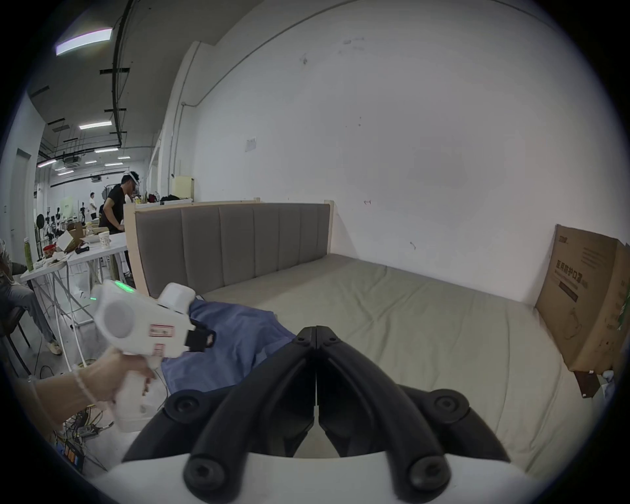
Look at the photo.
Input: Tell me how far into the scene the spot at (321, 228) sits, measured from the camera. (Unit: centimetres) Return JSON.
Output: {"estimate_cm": 122.4}
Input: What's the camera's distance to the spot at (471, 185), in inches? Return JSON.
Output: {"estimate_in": 29.1}
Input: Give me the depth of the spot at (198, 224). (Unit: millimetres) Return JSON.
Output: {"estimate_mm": 603}
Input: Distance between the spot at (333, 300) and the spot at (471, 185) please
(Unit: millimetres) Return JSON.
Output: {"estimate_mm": 958}
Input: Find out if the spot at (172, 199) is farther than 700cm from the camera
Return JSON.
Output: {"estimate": false}
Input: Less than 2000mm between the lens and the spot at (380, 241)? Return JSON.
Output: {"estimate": true}
